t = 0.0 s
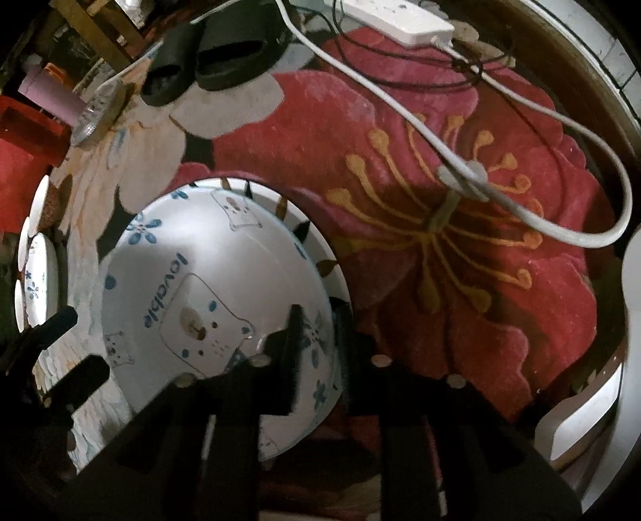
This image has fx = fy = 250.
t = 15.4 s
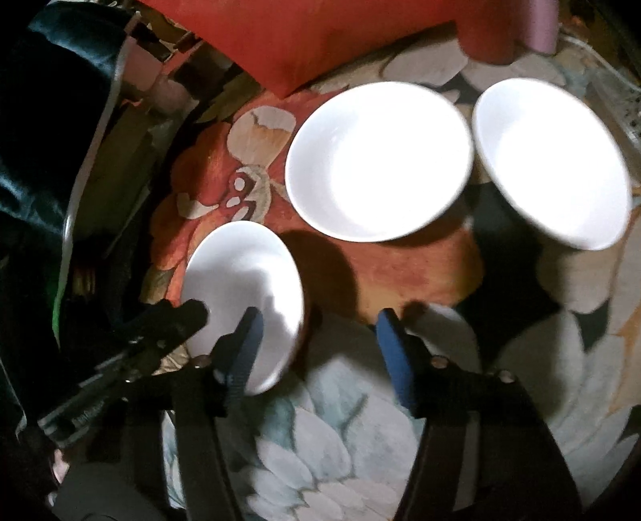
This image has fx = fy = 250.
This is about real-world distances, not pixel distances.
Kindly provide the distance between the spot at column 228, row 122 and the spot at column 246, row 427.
~35.1 centimetres
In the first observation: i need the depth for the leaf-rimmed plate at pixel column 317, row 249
~13.7 centimetres
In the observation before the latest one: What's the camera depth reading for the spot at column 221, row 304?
~15.7 centimetres
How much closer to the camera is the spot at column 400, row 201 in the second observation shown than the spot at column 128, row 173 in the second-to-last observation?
7.2 centimetres
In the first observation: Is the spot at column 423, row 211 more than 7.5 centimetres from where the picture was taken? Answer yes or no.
yes
